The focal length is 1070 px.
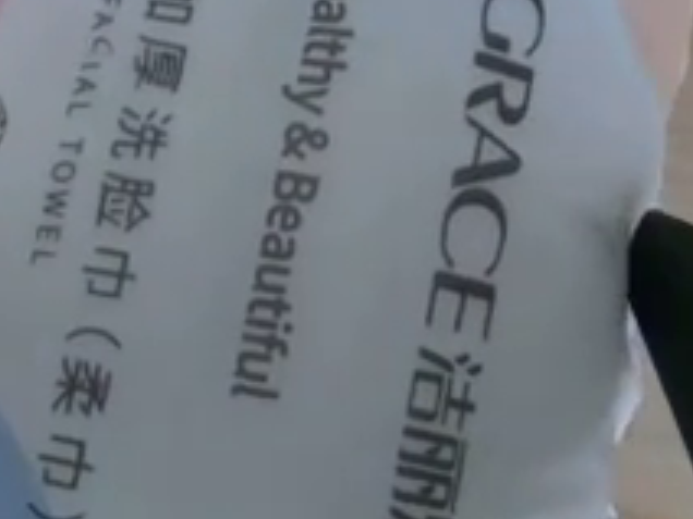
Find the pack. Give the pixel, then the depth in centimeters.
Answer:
(305,308), 10.9 centimeters

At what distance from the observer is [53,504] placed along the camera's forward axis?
0.103 metres

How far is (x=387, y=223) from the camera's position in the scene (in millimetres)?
112

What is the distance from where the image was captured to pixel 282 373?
0.351 feet

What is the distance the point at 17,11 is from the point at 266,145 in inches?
1.39

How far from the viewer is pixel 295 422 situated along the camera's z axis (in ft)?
0.348

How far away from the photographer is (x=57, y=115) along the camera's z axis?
114mm

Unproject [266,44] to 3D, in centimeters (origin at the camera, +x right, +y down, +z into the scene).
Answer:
(-0.9, -2.3, 11.6)

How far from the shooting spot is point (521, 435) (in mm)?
111

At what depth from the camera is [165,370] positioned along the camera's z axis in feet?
0.348

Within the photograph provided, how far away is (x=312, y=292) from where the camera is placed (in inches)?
4.30

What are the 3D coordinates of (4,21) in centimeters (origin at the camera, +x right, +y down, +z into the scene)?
(-4.0, -2.8, 12.3)
